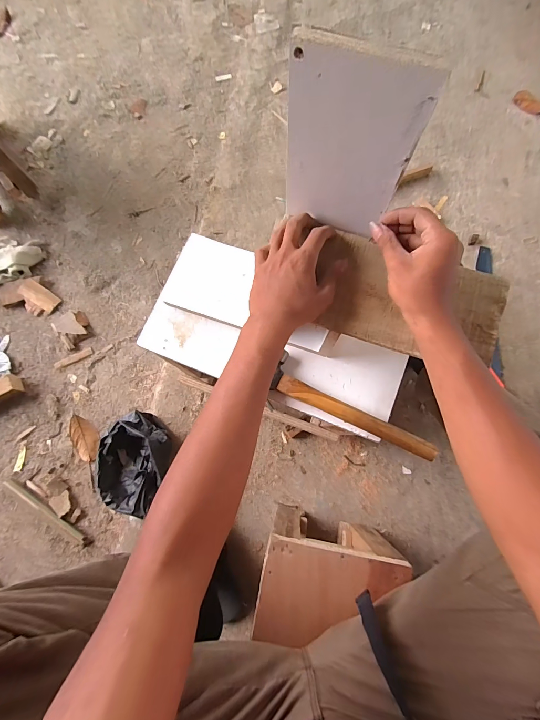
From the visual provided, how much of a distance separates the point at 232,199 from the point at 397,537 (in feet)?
3.054

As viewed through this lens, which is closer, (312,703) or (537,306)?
(312,703)

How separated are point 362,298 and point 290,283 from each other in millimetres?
102

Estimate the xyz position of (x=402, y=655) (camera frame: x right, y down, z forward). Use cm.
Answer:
(15.9, 35.5, 39.2)

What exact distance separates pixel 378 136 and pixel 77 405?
0.829m

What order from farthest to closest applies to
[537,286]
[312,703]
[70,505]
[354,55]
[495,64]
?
[495,64] → [537,286] → [70,505] → [312,703] → [354,55]

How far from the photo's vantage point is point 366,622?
0.414 metres

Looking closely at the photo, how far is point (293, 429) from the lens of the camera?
0.745 meters

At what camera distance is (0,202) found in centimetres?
92.0

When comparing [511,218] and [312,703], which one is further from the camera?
[511,218]

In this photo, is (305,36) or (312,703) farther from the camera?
(312,703)

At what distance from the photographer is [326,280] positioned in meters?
0.384

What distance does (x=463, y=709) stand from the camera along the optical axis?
0.353 m

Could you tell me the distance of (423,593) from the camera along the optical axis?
0.425 meters

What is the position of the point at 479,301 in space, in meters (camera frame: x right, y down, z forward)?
(0.250, -0.069, 0.389)

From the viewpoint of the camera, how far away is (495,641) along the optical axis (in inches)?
14.46

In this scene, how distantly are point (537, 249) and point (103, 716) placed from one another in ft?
3.695

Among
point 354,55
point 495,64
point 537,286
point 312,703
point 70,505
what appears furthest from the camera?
point 495,64

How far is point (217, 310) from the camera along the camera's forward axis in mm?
537

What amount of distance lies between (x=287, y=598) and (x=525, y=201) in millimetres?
1088

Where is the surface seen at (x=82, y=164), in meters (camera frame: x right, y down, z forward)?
(-0.550, -0.572, 0.954)

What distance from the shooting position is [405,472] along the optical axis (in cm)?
72.9

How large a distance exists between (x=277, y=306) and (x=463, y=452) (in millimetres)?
241
